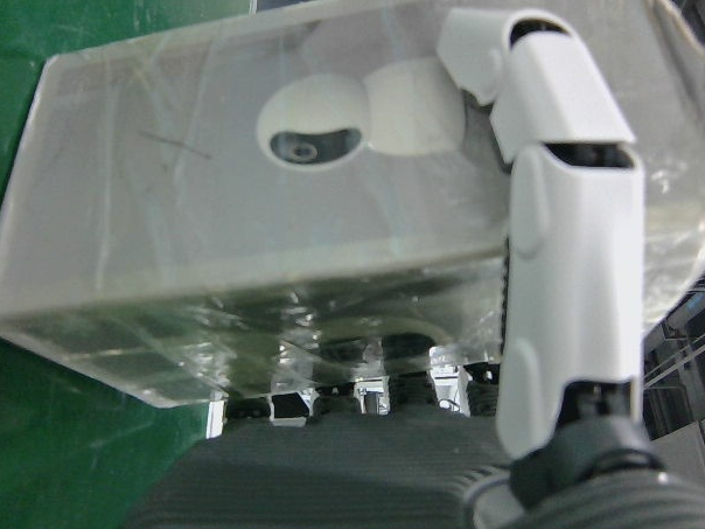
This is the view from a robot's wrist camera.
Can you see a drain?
No
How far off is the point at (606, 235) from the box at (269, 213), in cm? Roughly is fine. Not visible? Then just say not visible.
7
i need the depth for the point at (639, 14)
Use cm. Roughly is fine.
12
